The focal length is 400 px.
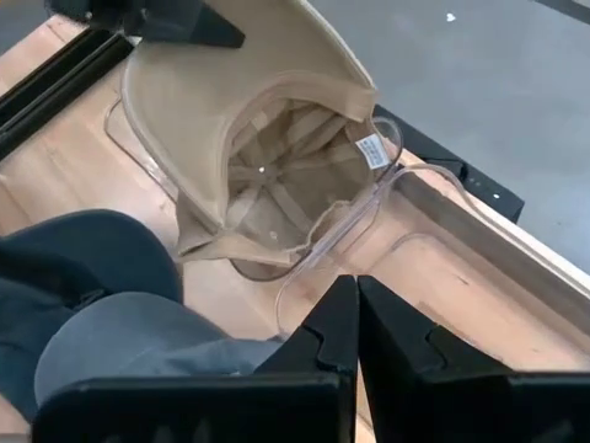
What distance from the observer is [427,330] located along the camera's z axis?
7.0 centimetres

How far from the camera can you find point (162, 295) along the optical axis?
0.414 m

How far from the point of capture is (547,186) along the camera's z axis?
120.4cm

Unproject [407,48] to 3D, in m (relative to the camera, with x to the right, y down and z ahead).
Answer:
(0.450, -0.689, 1.552)

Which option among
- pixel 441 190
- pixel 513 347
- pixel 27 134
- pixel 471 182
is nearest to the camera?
pixel 513 347

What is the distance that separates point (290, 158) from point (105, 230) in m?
0.195

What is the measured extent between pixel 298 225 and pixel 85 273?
22.1cm

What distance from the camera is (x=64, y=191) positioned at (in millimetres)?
514

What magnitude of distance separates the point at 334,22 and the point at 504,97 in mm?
789

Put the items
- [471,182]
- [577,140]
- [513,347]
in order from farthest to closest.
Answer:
[577,140], [471,182], [513,347]

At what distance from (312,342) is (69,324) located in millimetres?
383

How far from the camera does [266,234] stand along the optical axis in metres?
0.386

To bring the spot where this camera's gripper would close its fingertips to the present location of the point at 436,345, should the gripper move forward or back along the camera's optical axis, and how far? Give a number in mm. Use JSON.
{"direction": "back", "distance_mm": 44}

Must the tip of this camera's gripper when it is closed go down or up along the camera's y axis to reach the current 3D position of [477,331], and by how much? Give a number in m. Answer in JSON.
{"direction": "down", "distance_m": 0.078}

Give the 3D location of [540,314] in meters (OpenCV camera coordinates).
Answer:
(0.214, 0.081, 0.330)

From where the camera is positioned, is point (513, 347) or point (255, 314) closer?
point (513, 347)

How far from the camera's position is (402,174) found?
400 mm

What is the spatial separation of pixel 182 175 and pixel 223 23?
0.365 ft

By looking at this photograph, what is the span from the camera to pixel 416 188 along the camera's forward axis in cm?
39.2

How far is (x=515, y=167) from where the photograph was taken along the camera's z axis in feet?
4.107

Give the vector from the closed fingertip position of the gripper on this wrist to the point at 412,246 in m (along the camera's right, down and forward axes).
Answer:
(0.096, 0.006, 0.272)

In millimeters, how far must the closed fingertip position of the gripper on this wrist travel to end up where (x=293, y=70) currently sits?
242

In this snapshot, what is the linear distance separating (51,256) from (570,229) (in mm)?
1300

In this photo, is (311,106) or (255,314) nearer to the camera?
(311,106)

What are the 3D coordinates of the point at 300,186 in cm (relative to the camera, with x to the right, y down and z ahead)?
(0.6, -3.4, 39.1)

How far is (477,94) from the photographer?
1.390 metres
